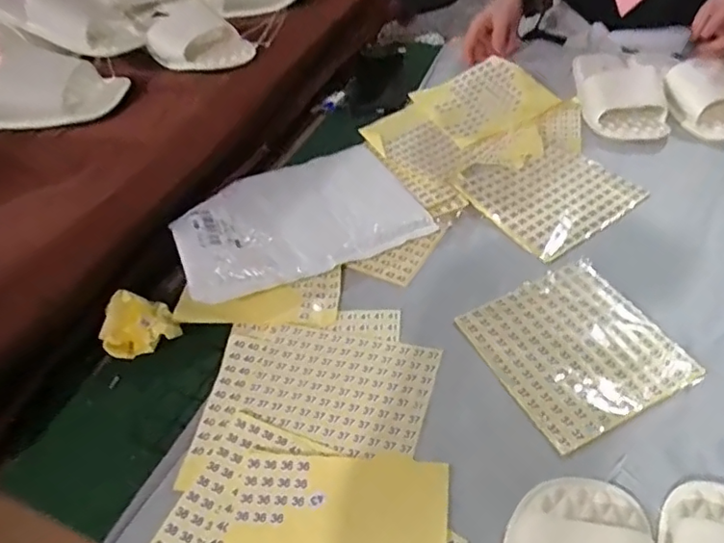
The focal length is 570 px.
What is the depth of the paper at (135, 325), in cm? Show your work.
Edges: (99, 333), (182, 333)
Real size across the view ≈ 8.3 cm
Size in the image = 182 − 99 = 83 px
Depth = focal length × real size / size in the image = 570 × 8.3 / 83 = 57.0 cm
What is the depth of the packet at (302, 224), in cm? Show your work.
Edges: (178, 257), (407, 190)
Real size across the view ≈ 27.3 cm
Size in the image = √((407 − 178)² + (257 − 190)²) = 239 px
Depth = focal length × real size / size in the image = 570 × 27.3 / 239 = 65.1 cm
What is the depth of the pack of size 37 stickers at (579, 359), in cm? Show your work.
Edges: (529, 281), (634, 417)
Real size across the view ≈ 16.0 cm
Size in the image = √((634 − 529)² + (417 − 281)²) = 172 px
Depth = focal length × real size / size in the image = 570 × 16.0 / 172 = 53.0 cm
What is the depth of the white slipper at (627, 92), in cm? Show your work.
Edges: (576, 97), (666, 97)
Real size across the view ≈ 12.6 cm
Size in the image = 666 − 576 = 90 px
Depth = focal length × real size / size in the image = 570 × 12.6 / 90 = 79.8 cm
